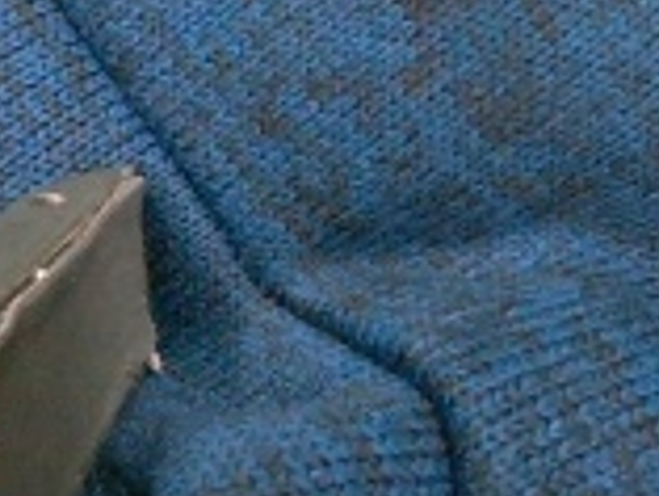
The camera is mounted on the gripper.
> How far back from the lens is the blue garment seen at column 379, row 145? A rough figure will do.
12 centimetres
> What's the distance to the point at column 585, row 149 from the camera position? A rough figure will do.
11 centimetres
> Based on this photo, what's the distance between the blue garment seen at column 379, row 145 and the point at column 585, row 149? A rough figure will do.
3 centimetres
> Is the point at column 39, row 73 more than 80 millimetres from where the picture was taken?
yes
